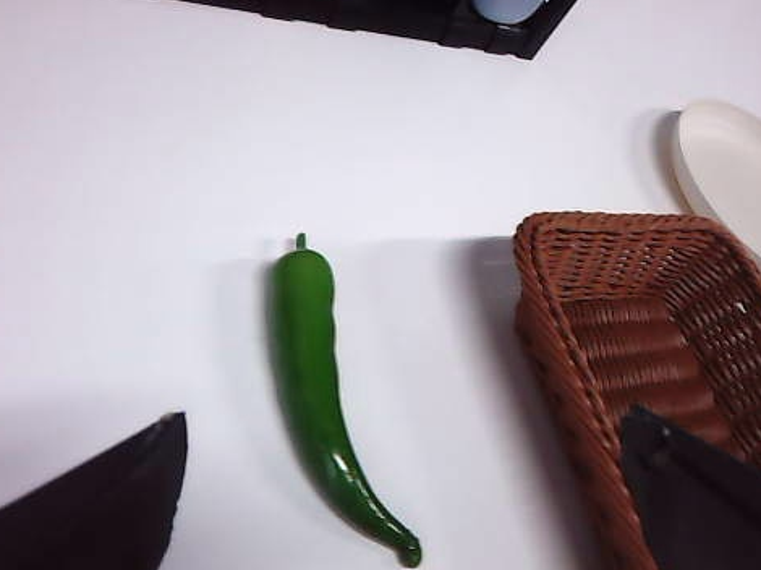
Which half of the photo would you search to find the part of the basket at [650, 310], left or right? Return JSON.
Answer: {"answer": "right"}
If we cropped this photo down to only its left half, would the part of the basket at [650, 310] still be in it? Return JSON.
Answer: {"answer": "no"}
